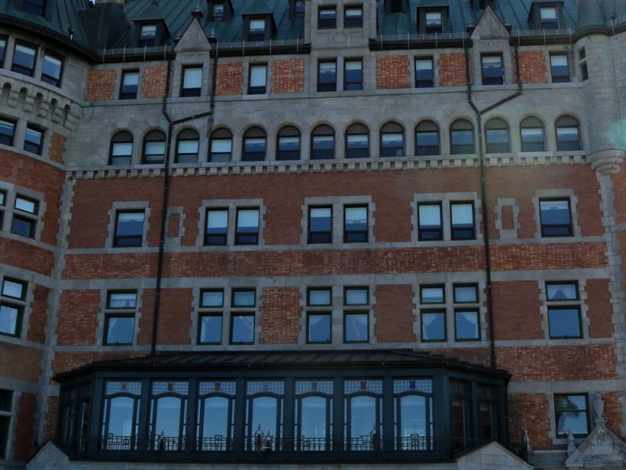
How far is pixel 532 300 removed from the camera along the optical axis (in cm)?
3419

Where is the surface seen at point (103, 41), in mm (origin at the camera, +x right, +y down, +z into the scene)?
(-10095, -9334, 41825)

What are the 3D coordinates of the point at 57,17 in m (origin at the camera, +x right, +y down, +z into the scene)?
(-11.80, -10.06, 40.08)

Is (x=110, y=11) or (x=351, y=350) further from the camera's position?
(x=110, y=11)

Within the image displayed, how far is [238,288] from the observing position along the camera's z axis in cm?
3592

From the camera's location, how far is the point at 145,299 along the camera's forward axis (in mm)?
36104

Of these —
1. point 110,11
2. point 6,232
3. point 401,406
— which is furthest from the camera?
point 110,11

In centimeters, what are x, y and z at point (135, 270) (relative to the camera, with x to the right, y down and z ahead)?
(-739, 148, 3666)

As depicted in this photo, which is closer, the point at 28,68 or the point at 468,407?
the point at 468,407

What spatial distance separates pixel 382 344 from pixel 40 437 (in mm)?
13927

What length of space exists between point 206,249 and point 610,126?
57.6 ft

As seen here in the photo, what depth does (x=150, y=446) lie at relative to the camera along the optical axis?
101 ft

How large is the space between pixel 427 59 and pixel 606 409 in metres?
16.7

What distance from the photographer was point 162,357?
33.7 meters

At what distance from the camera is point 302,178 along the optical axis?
37171 mm

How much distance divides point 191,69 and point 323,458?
1919 cm

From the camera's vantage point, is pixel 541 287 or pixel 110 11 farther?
pixel 110 11

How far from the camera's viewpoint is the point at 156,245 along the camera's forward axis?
36.8 metres

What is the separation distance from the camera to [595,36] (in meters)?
37.0

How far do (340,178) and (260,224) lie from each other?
156 inches

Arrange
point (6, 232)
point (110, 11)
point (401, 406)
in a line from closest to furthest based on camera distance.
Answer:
point (401, 406), point (6, 232), point (110, 11)

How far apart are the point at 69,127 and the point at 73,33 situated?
15.3 ft

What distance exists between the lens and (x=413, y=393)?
2999 centimetres
